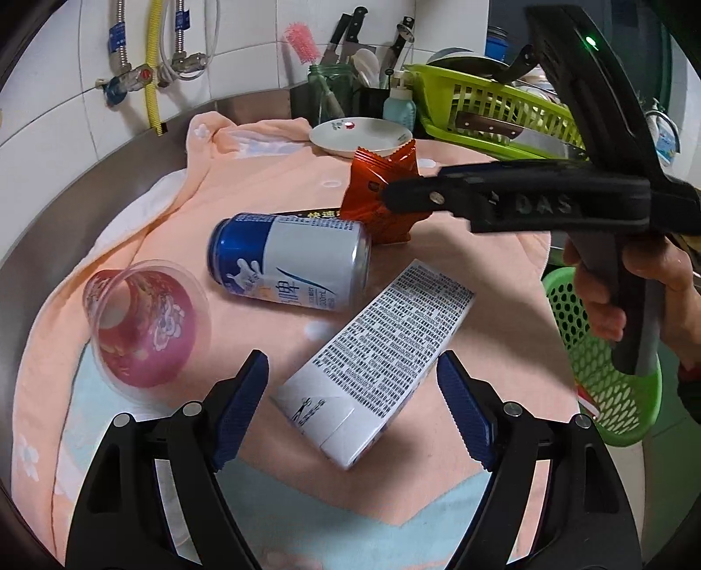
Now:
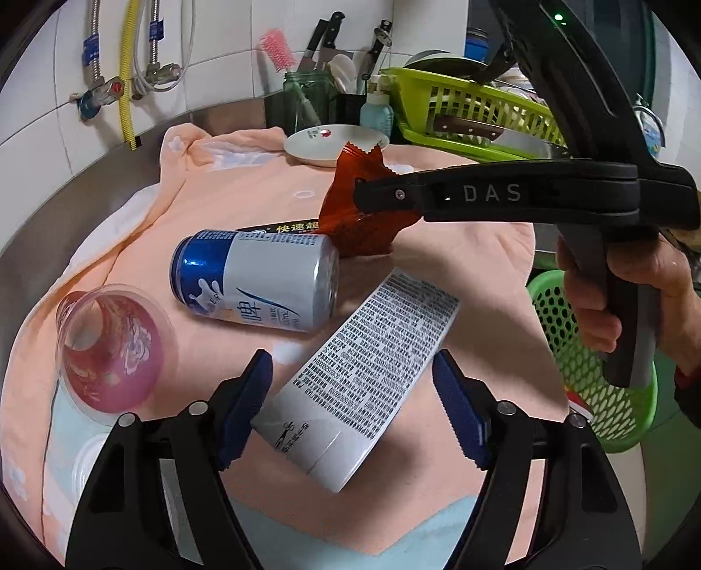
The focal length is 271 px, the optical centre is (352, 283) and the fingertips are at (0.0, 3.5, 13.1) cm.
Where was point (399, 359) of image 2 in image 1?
[413, 345]
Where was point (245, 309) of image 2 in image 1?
[283, 288]
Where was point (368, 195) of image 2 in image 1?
[403, 196]
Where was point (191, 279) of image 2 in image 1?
[230, 259]
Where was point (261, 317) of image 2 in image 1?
[298, 296]
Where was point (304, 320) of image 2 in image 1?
[340, 300]
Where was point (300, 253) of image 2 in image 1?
[339, 237]
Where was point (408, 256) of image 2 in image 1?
[427, 244]
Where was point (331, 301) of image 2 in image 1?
[365, 283]
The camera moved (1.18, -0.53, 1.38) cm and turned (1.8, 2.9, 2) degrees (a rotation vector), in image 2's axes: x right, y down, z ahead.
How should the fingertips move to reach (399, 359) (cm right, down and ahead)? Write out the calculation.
Match in image 1: (413, 345)
Lens distortion: small
With the camera's turn undone = (413, 345) rotated by (-1.8, -2.9, -2) degrees = (401, 351)
Shift in y = 351 - 359 = -8 px, too small to triangulate
Estimated depth: about 12.1 cm
Right of the camera: about 2.2 cm
Down from the camera: about 3.6 cm
From the fingertips = (right, down, depth) - fingertips = (2.2, 3.6, 12.1) - (0.0, 3.5, 13.1) = (2.2, 0.1, -1.0) cm
Between the fingers? maybe
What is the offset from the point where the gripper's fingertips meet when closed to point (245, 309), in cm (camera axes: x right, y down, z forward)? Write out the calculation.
Match in image 1: (283, 288)
Lens distortion: too large to triangulate
Estimated depth: about 15.4 cm
Right of the camera: about -6.5 cm
Down from the camera: about 1.6 cm
From the fingertips = (right, down, depth) - fingertips = (-6.5, 1.6, 15.4) - (0.0, 3.5, 13.1) = (-6.5, -1.9, 2.3) cm
Between the fingers? no
